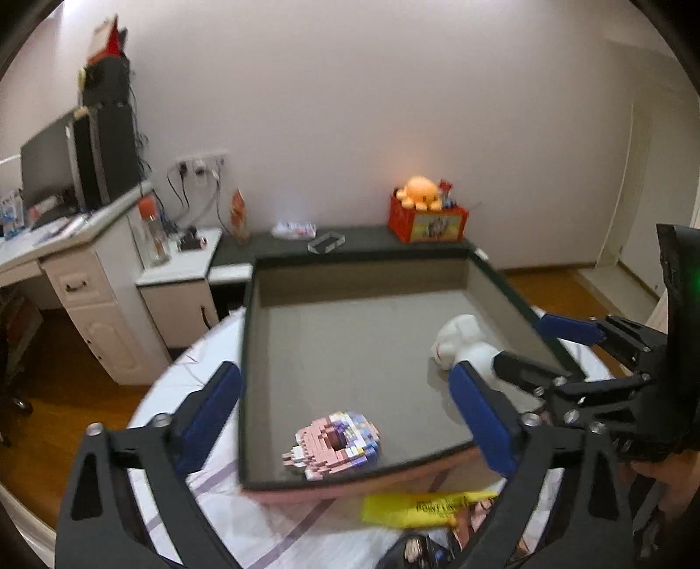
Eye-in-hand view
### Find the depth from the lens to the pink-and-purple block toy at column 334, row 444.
approx. 0.160 m

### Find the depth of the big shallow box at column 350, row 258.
approx. 0.311 m

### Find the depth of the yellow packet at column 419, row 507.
approx. 0.131 m

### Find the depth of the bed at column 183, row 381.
approx. 0.213 m

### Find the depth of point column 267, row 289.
approx. 0.299 m

